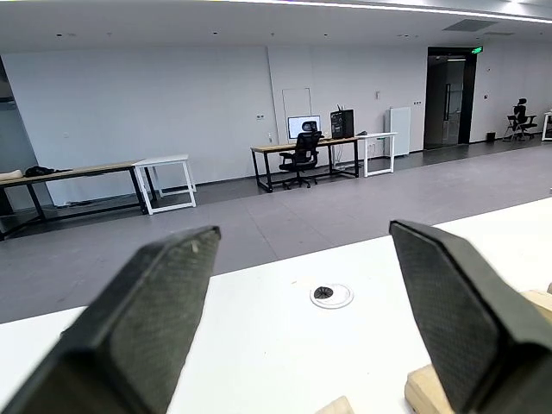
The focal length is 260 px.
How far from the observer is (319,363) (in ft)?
0.93

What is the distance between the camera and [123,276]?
0.215ft

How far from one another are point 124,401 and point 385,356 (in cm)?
29.4

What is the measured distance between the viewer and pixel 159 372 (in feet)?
0.22

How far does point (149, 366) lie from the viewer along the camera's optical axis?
2.50 inches

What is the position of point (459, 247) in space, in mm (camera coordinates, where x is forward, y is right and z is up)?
(66, 44, -7)

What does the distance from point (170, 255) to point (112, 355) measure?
0.087ft

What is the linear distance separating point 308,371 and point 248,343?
0.08 meters

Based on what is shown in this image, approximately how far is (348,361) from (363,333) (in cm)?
5.0

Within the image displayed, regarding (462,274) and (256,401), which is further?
(256,401)

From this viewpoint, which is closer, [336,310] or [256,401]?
[256,401]

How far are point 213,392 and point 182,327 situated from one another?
0.23m

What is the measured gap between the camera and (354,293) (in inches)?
15.68

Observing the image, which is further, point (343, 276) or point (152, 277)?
point (343, 276)

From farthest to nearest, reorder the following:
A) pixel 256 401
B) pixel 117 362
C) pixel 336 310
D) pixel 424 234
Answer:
pixel 336 310
pixel 256 401
pixel 424 234
pixel 117 362

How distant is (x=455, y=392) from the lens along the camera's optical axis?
0.201ft

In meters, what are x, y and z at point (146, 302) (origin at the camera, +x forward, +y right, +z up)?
(0.064, -0.034, -0.020)

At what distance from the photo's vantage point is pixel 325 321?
0.35 metres

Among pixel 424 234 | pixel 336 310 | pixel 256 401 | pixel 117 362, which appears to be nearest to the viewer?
pixel 117 362

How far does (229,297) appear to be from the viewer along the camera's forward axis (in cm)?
41.1

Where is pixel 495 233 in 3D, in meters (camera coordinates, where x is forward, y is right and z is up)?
(0.541, 0.440, -0.027)

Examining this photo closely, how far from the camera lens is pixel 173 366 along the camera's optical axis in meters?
0.07

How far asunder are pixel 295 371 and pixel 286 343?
0.04m
